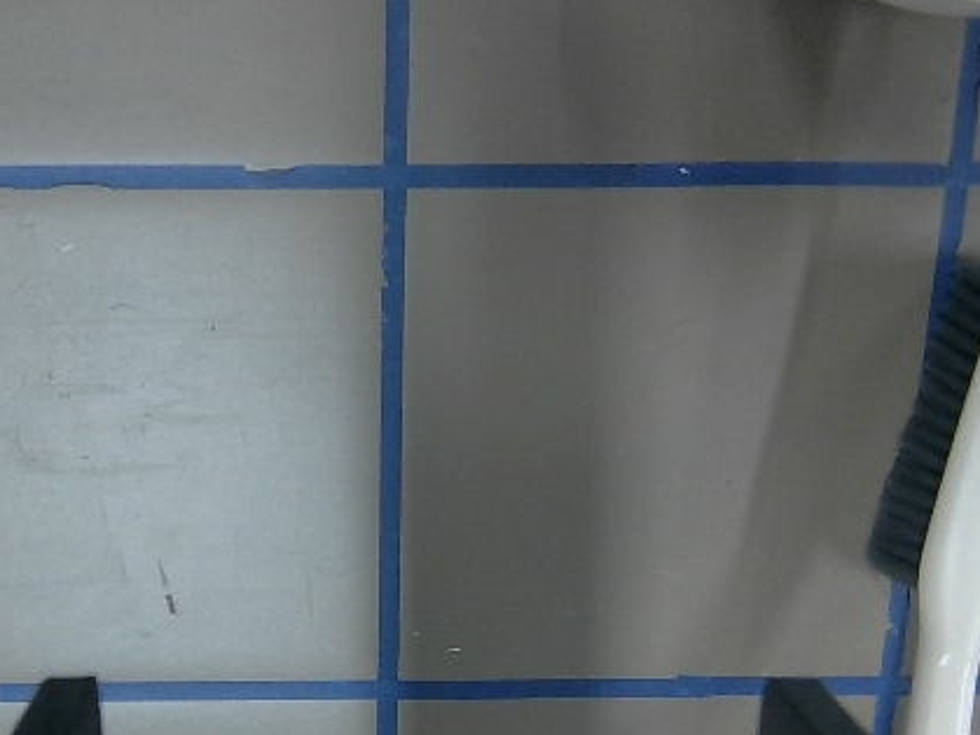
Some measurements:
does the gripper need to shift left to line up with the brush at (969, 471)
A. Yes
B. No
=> B
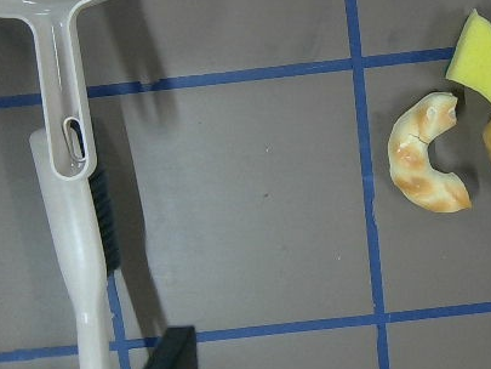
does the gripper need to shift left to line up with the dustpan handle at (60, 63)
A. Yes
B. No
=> A
